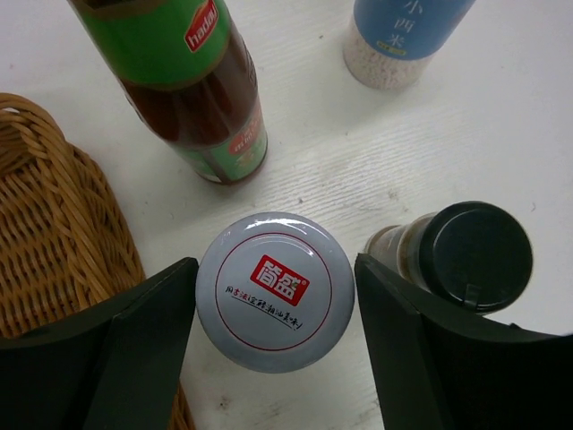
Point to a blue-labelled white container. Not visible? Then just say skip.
(403, 36)
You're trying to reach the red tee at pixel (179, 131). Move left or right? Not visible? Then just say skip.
skip
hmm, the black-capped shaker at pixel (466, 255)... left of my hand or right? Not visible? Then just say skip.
right
